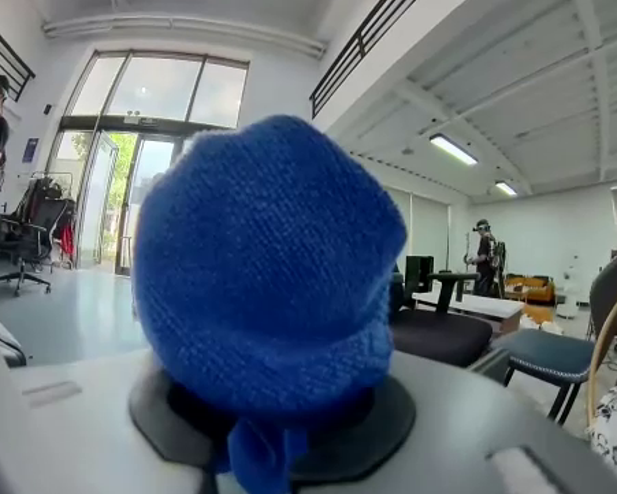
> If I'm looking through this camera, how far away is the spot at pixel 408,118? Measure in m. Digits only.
2.45
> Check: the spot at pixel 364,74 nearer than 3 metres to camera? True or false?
true
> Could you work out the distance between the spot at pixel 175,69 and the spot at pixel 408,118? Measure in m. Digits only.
4.25
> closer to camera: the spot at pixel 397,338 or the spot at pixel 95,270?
spot at pixel 397,338
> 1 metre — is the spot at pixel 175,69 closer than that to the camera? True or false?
false
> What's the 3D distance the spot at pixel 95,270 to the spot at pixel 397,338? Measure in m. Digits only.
4.31
